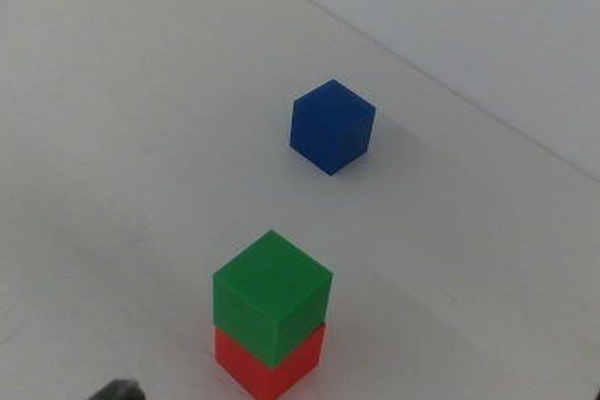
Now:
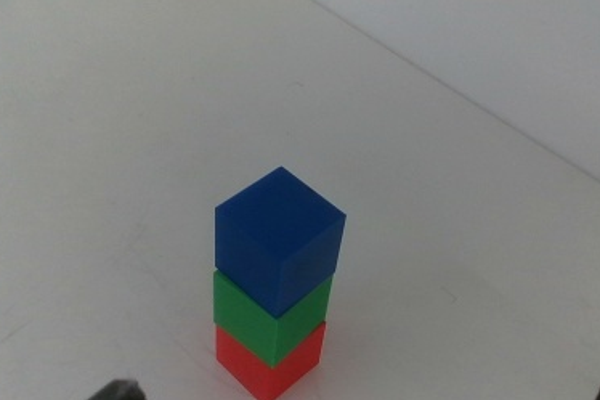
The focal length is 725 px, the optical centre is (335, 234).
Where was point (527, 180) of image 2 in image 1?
[526, 181]
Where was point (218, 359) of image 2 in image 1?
[218, 360]
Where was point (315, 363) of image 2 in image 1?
[314, 365]
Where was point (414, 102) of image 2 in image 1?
[414, 103]
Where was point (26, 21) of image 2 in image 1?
[26, 24]
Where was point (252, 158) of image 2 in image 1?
[252, 159]
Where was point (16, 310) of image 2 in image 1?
[16, 312]
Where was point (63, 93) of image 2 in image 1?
[63, 96]
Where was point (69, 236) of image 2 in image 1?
[69, 238]
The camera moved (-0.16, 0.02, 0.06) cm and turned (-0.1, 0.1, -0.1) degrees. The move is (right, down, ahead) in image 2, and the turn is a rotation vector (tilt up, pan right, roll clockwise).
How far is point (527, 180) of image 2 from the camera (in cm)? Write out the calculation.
Same point in image 1: (526, 181)
Lens distortion: small
With the camera's turn undone = (526, 181) rotated by (0.1, -0.1, 0.1) degrees = (525, 180)
Disparity in x = 525 - 527 = -2 px, too small to triangulate
Estimated depth ~ 64.2 cm
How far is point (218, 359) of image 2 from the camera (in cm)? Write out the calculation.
Same point in image 1: (218, 360)
Lens distortion: small
With the camera's turn undone = (218, 360) rotated by (0.1, -0.1, 0.1) degrees = (217, 359)
Disparity in x = 217 - 218 = -1 px, too small to triangulate
Estimated depth ~ 48.6 cm
